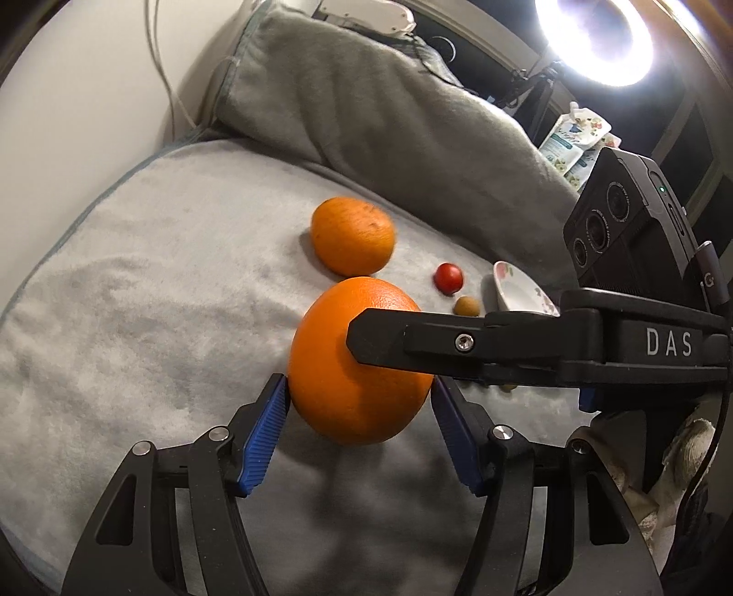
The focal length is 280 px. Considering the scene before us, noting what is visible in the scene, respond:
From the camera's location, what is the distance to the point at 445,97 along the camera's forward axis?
0.840ft

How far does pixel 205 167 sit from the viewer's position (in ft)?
0.781

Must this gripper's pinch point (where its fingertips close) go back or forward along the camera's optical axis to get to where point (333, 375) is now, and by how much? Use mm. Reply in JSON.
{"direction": "back", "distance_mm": 32}

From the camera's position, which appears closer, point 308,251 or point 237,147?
point 308,251

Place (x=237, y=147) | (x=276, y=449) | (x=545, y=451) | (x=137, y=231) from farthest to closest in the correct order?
(x=237, y=147) → (x=137, y=231) → (x=276, y=449) → (x=545, y=451)

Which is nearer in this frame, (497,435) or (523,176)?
(497,435)

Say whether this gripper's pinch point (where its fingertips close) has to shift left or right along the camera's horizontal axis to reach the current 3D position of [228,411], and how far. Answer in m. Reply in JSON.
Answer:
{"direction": "left", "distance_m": 0.066}

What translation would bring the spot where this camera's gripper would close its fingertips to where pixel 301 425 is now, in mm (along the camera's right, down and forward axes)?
(-32, 29, 7)

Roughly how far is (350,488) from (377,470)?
2.0cm

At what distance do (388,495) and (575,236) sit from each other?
18.5 cm

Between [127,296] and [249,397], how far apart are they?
0.098m

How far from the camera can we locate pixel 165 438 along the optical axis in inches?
3.82

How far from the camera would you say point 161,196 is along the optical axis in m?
0.188

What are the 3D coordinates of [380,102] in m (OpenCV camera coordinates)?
(0.023, -0.237, 0.269)

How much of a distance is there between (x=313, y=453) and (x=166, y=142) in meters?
0.352

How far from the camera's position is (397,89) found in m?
0.256

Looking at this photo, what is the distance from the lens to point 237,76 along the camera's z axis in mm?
211

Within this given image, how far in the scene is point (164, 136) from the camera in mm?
220

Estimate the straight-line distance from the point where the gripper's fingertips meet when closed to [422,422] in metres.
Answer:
0.074

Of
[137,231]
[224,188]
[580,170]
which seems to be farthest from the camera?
[580,170]

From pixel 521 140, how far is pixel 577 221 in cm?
25.8

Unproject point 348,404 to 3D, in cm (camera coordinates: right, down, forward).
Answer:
(-0.4, 3.6, 9.6)

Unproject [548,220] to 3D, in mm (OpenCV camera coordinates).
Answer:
(301, -135, 365)

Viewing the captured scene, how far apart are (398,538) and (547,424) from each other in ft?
0.705

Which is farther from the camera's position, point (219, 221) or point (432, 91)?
point (432, 91)

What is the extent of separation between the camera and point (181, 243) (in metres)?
0.171

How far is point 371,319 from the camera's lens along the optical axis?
0.089 m
